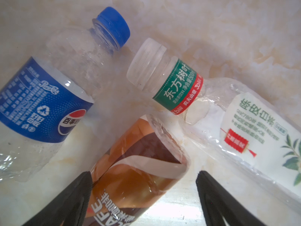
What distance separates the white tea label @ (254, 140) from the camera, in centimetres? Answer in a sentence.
The camera is separated from the white tea label @ (254, 140) by 10.1 centimetres.
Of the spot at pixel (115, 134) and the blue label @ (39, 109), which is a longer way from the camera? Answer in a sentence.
In this photo, of the spot at pixel (115, 134) and the blue label @ (39, 109), the more distant one is the spot at pixel (115, 134).
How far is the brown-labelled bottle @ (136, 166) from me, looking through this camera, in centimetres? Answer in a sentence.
Along the camera's viewing axis, the brown-labelled bottle @ (136, 166) is 9.0 centimetres out.
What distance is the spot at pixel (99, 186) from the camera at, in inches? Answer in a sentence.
The distance from the camera to the spot at pixel (99, 186) is 3.8 inches.
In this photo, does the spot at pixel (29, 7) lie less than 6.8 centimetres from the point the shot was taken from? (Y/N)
N.
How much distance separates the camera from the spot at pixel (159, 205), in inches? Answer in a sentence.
Relative to the camera, the spot at pixel (159, 205) sits at a depth of 6.3 inches.
